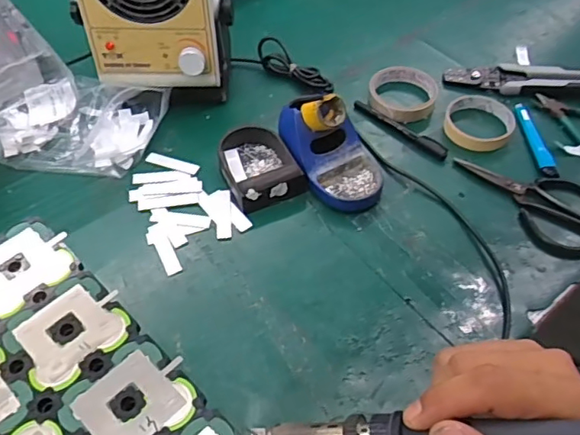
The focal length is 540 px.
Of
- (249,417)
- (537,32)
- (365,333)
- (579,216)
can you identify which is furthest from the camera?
(537,32)

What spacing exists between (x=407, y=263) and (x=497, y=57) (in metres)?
0.36

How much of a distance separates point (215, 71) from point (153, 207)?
0.18m

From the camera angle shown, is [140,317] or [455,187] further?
[455,187]

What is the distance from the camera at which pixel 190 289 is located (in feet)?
1.74

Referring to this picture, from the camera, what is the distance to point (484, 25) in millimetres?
768

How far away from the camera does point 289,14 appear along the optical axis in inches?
32.99

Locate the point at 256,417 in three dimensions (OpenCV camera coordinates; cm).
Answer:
(-2.8, 16.6, 45.1)

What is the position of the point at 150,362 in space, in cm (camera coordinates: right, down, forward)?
(-8.7, 9.0, 34.1)

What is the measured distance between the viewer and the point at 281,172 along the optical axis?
1.875ft

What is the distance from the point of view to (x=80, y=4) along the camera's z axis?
0.58m

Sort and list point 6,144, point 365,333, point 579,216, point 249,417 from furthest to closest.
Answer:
point 6,144, point 579,216, point 365,333, point 249,417

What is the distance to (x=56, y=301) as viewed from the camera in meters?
0.37

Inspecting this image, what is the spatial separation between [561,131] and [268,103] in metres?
0.36

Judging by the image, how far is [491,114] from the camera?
65.2cm

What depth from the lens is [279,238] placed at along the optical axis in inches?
22.25

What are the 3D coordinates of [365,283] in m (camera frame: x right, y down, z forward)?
(0.075, 0.065, 0.527)

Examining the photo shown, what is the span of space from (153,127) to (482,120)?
1.318 feet

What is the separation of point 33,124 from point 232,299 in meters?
0.34

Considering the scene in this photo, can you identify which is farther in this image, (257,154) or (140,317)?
(257,154)

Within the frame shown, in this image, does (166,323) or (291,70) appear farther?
(291,70)

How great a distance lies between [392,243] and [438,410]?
31.1cm

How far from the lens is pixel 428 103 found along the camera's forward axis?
2.196 ft
